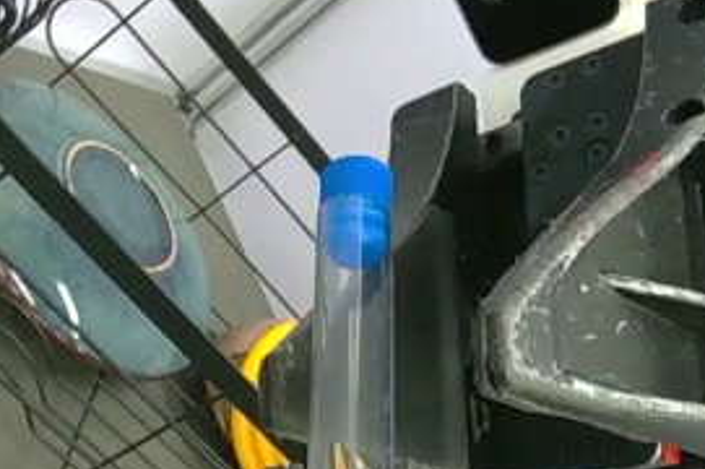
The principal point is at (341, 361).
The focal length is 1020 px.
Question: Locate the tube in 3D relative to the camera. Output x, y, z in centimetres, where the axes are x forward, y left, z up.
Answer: (14.2, -0.1, -1.4)

